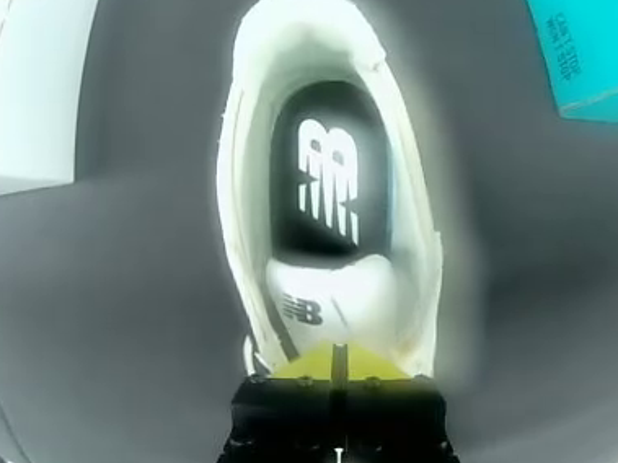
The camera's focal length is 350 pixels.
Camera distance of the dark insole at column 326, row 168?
0.163 m
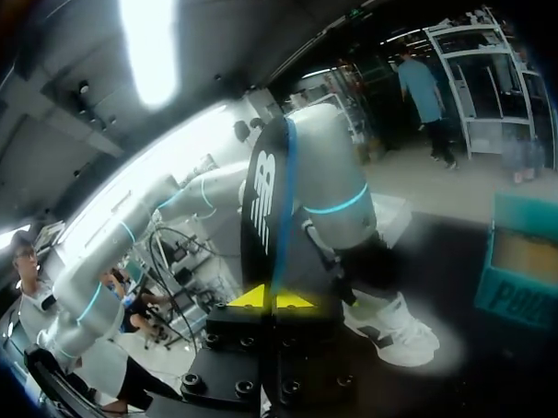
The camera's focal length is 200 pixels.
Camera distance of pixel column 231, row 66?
3.508 m
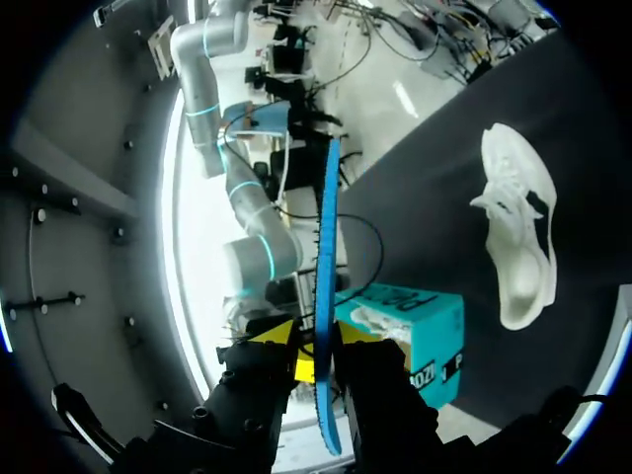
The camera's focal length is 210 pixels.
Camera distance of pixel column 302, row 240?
3.191 m
